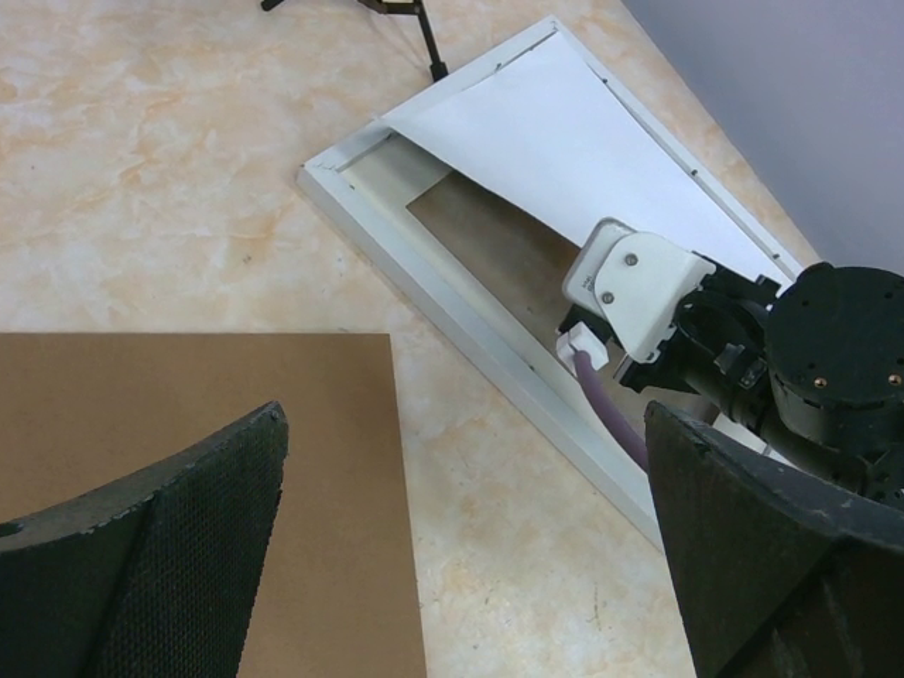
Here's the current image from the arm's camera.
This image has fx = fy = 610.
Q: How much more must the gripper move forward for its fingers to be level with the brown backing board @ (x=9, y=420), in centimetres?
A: 10.3cm.
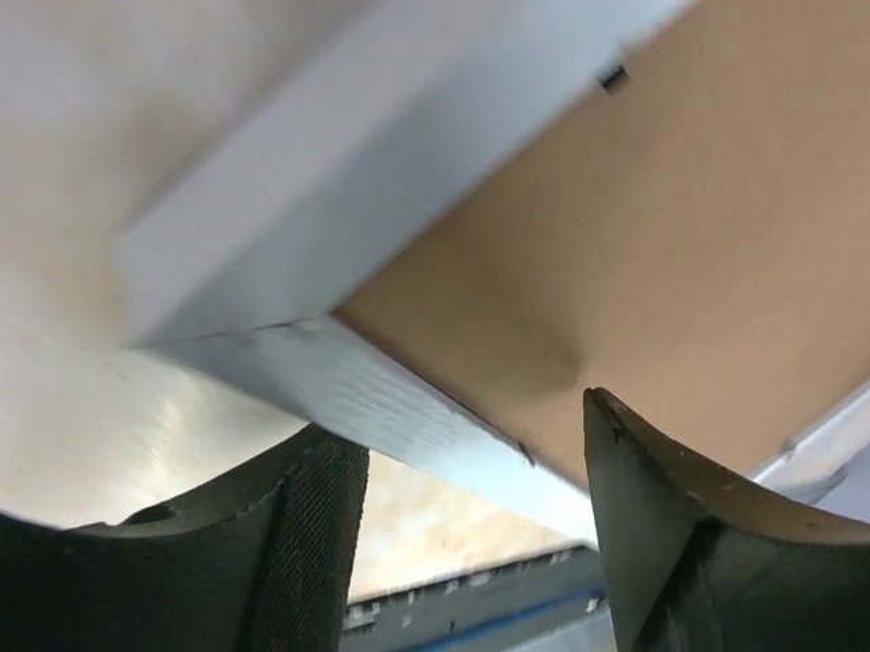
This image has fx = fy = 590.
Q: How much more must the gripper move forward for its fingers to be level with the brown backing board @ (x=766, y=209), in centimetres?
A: 5.0cm.
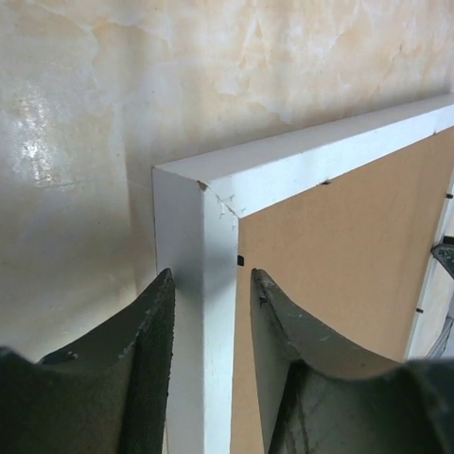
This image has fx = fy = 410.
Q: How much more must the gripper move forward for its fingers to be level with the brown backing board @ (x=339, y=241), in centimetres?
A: 7.5cm.
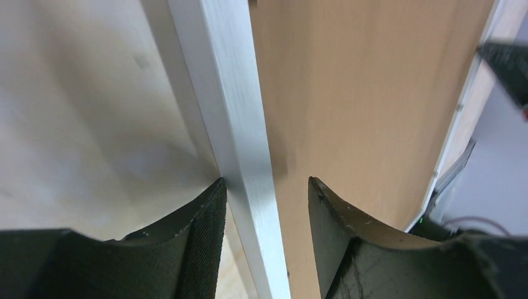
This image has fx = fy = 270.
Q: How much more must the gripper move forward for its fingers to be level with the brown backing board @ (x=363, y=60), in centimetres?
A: 9.1cm.
